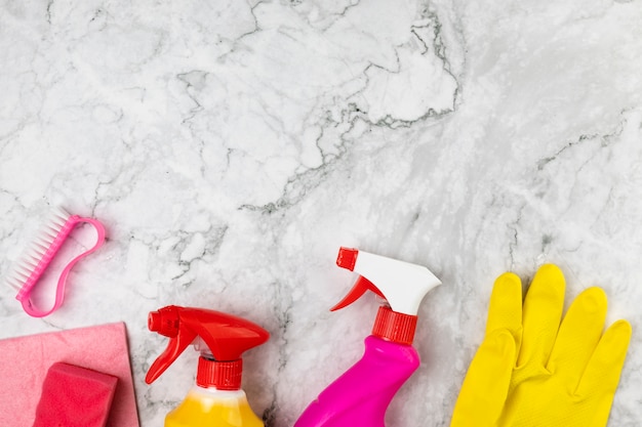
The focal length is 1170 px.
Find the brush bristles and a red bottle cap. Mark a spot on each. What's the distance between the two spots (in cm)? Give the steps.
Brush bristles: pixel (39, 254), depth ≈ 100.0 cm
Red bottle cap: pixel (394, 326), depth ≈ 94.8 cm
Gap in the image plane ≈ 30.5 cm
Depth gap = 100.0 - 94.8 = 5.2 cm
Total distance = √(gap in the image plane² + depth gap²) = √(30.5² + 5.2²) = 30.9 cm
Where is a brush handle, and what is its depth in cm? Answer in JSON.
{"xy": [67, 269], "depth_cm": 99.6}
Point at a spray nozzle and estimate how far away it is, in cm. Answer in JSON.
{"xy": [212, 337], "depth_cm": 94.6}
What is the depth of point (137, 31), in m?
1.002
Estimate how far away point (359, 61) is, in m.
0.994
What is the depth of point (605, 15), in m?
0.976
